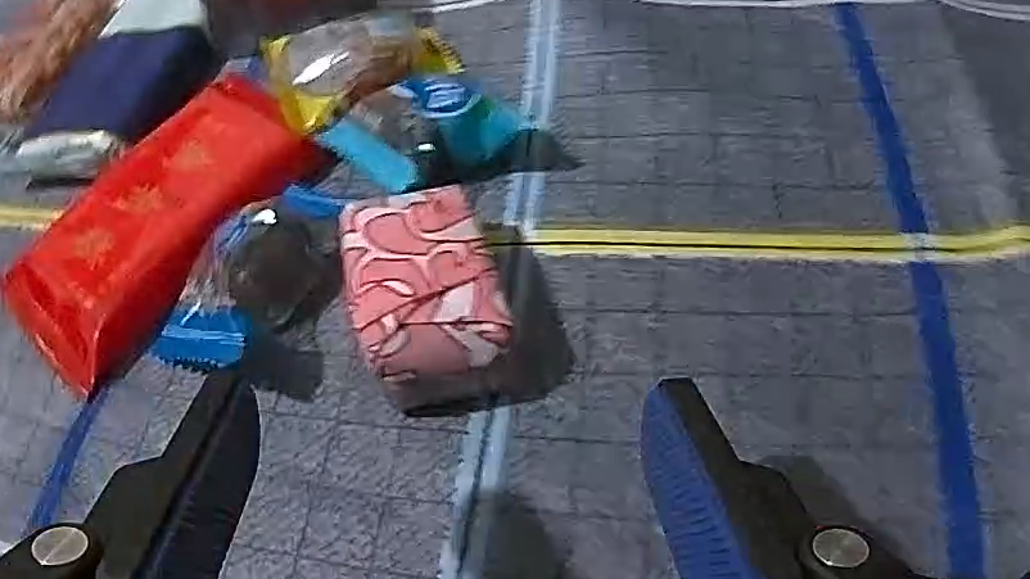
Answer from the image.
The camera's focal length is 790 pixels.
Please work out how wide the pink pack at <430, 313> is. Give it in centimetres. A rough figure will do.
It's about 3 cm across.
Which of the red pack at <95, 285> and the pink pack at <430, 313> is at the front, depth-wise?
The pink pack sits closer.
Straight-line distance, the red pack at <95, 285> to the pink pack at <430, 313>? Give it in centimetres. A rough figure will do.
My estimate is 10 cm.
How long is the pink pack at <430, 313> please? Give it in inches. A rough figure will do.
Estimated 2 in.
